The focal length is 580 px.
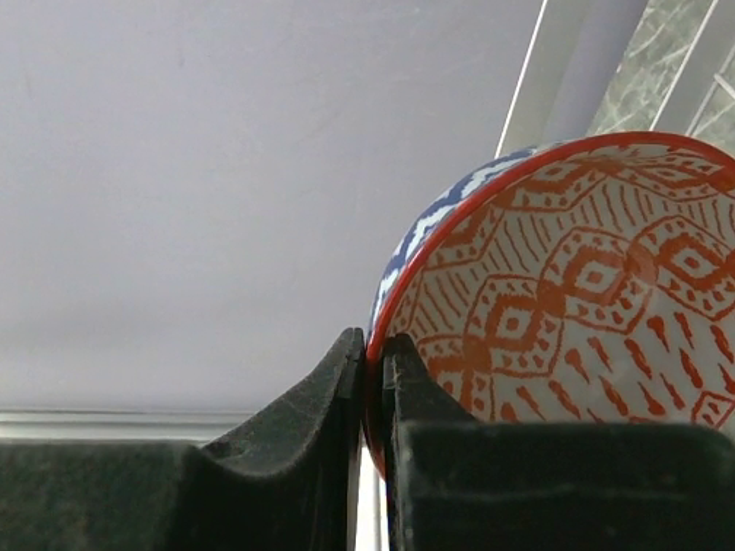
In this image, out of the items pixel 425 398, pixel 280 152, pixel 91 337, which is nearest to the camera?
pixel 425 398

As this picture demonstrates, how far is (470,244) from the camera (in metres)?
0.155

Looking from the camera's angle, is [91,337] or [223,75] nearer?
[223,75]

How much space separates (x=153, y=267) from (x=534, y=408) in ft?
1.376

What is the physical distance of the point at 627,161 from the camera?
0.144m

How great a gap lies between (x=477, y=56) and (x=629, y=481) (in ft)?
1.205

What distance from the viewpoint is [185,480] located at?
32 millimetres

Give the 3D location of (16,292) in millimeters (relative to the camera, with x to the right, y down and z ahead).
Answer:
(-320, 15, 539)

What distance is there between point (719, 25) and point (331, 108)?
10.17 inches

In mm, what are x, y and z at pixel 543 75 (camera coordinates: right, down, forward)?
(57, -65, 182)

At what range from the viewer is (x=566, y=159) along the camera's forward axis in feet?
0.421

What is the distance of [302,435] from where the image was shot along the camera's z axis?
3.14 inches

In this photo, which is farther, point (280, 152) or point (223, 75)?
point (280, 152)

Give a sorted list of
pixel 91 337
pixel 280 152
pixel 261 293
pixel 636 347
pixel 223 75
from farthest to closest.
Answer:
1. pixel 91 337
2. pixel 261 293
3. pixel 280 152
4. pixel 223 75
5. pixel 636 347

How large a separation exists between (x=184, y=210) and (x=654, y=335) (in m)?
0.379

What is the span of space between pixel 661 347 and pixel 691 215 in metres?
0.041

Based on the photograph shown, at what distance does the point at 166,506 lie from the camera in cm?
3.1

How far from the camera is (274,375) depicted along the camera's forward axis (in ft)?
2.157

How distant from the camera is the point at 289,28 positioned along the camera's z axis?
0.346 metres

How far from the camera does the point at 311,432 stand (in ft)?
0.263

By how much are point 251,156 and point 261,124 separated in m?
0.030

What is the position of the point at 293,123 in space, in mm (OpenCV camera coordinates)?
(-50, -105, 398)

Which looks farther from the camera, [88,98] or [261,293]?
[261,293]
